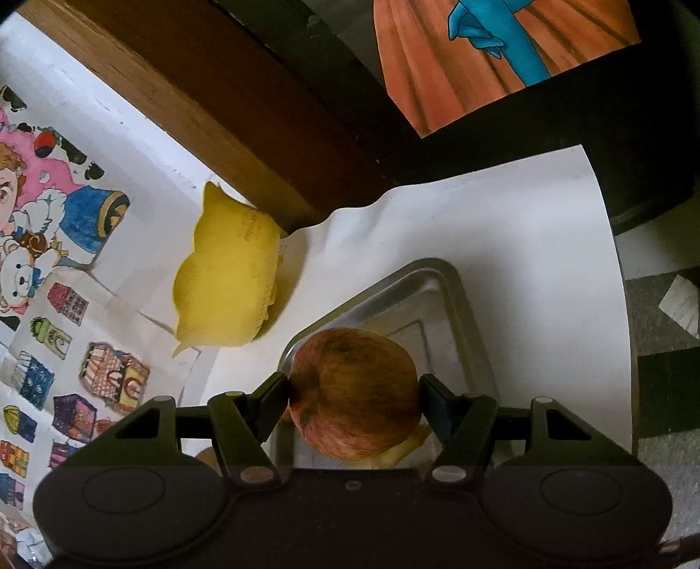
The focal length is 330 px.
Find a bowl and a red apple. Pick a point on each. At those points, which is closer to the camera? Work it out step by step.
Bowl: at (228, 289), depth ≈ 31.2 cm
Red apple: at (355, 394), depth ≈ 11.4 cm
Compare the depths: 11.4 < 31.2
Answer: red apple
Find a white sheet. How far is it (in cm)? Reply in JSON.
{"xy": [525, 245], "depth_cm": 22.8}
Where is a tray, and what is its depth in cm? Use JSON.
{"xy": [460, 307], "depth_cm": 21.4}
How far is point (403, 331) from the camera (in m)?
0.256
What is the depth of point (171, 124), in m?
0.360
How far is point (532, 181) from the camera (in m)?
0.250
